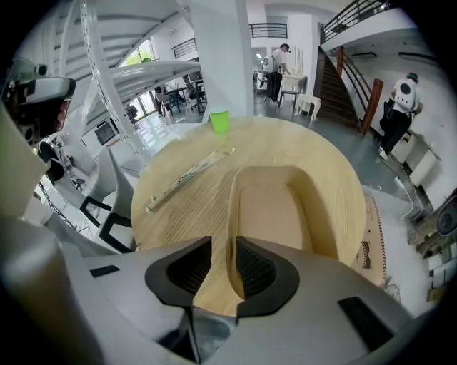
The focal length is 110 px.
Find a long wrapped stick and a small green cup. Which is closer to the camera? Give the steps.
Long wrapped stick: at (186, 176), depth ≈ 22.8 cm
Small green cup: at (220, 120), depth ≈ 31.7 cm
Depths: 22.8 < 31.7
Closer: long wrapped stick
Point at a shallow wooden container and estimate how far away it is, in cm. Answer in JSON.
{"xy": [275, 207], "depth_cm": 15.4}
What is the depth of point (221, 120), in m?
0.318
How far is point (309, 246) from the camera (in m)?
0.125
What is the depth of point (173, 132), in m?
0.767
